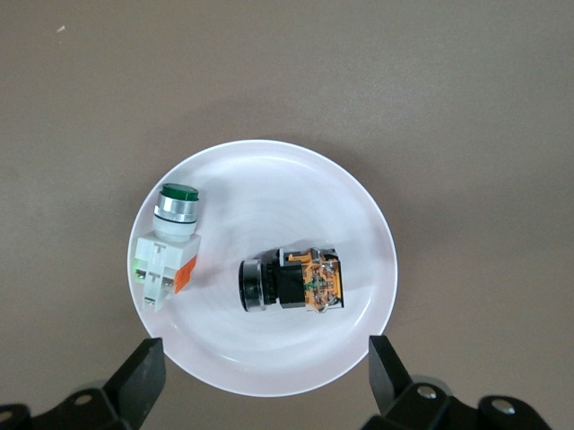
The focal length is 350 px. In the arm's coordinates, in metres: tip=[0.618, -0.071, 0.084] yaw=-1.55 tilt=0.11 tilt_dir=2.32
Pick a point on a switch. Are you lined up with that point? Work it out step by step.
Switch: pixel (291, 282)
Going straight down, the gripper lands at: (279, 290)
Gap right in the picture: about 0.008 m
Gap up in the picture: about 0.005 m
Picture right, in the arm's axes = (cos(yaw), sin(yaw)) = (cos(-1.55), sin(-1.55)) = (0.021, -1.000)
Picture up, in the arm's axes = (-sin(yaw), cos(yaw)) = (1.000, 0.021)
Move = gap right * picture right + gap up * picture up = 0.008 * (0.021, -1.000) + 0.005 * (1.000, 0.021) = (0.005, -0.008) m
Goal = tip + move = (0.618, -0.071) + (0.005, -0.008) = (0.623, -0.079) m
Distance to move = sqrt(0.005^2 + (-0.008)^2) = 0.009 m
Lined up (within 0.02 m)? 0.009 < 0.02, so yes
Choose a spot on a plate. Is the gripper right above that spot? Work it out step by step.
Plate: pixel (270, 180)
Going straight down, the gripper lands at: (279, 290)
Gap right in the picture: about -0.007 m
Gap up in the picture: about 0.069 m
Picture right, in the arm's axes = (cos(yaw), sin(yaw)) = (cos(-1.55), sin(-1.55)) = (0.021, -1.000)
Picture up, in the arm's axes = (-sin(yaw), cos(yaw)) = (1.000, 0.021)
Move = gap right * picture right + gap up * picture up = -0.007 * (0.021, -1.000) + 0.069 * (1.000, 0.021) = (0.069, 0.008) m
Goal = tip + move = (0.618, -0.071) + (0.069, 0.008) = (0.687, -0.063) m
Distance to move = sqrt(0.069^2 + 0.008^2) = 0.069 m
Lined up (within 0.02 m)? 0.069 >= 0.02, so no
